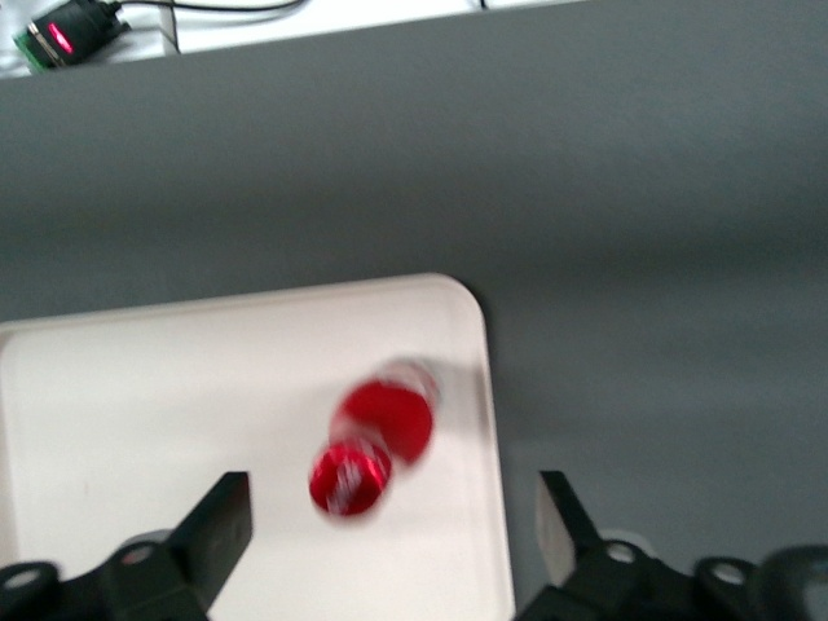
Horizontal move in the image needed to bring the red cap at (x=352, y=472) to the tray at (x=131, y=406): left.
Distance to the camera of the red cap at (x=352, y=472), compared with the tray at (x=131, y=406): closer.
